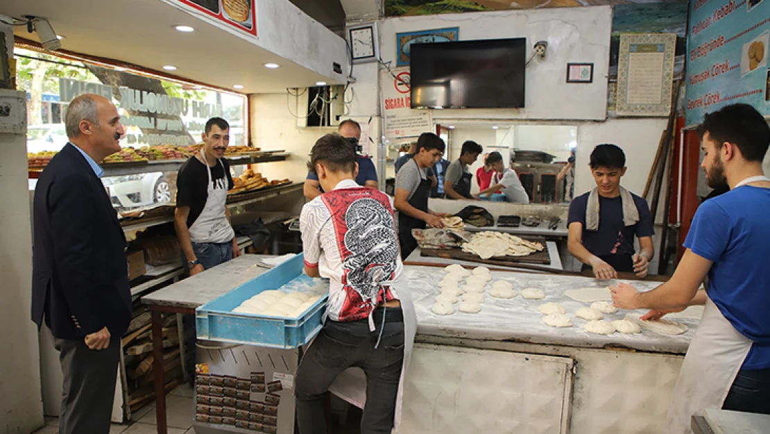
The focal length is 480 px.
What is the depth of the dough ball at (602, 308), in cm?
253.3
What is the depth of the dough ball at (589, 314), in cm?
243.4
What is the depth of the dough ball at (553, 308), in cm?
250.2
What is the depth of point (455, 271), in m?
3.299
